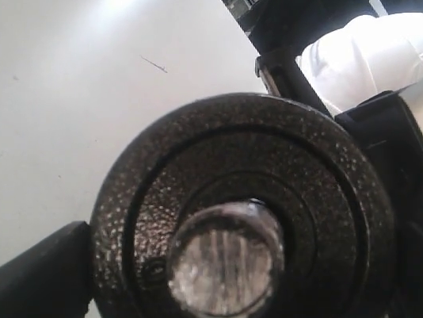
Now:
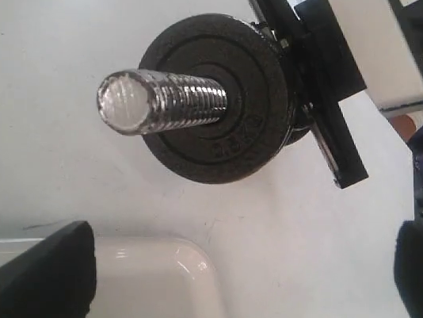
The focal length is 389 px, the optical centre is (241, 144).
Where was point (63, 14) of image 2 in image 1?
[31, 102]
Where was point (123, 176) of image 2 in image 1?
hidden
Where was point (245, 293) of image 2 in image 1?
out of view
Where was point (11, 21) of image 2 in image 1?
out of view
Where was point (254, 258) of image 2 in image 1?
out of view
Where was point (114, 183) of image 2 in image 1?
out of view
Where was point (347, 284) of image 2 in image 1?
out of view
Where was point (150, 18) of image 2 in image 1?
[132, 108]
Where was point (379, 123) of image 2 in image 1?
hidden
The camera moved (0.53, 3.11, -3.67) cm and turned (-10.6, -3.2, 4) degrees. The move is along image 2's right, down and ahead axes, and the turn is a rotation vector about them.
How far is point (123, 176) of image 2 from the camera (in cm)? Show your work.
In image 1: hidden, so can't triangulate
Depth ≈ 26.3 cm
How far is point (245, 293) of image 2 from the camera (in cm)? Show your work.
In image 1: out of view, so can't triangulate
Depth ≈ 28.5 cm
